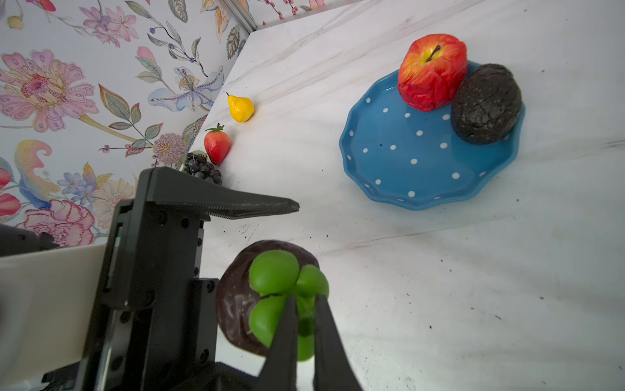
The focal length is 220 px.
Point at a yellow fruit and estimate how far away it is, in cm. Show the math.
Location: (240, 108)
Edges: (229, 108), (253, 103)
Size in the image = sqrt((253 - 229)^2 + (108 - 103)^2) = 25 px
Actual size ≈ 5.2 cm
Depth = focal length * actual size / size in the image = 220 * 5.2 / 25 = 45.8 cm
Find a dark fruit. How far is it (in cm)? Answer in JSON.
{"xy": [233, 297], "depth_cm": 10.1}
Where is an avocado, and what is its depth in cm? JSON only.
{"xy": [486, 105], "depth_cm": 20.1}
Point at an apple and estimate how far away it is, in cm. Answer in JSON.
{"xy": [433, 71], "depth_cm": 23.0}
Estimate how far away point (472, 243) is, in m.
0.222
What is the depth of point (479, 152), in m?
0.236
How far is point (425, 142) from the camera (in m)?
0.271
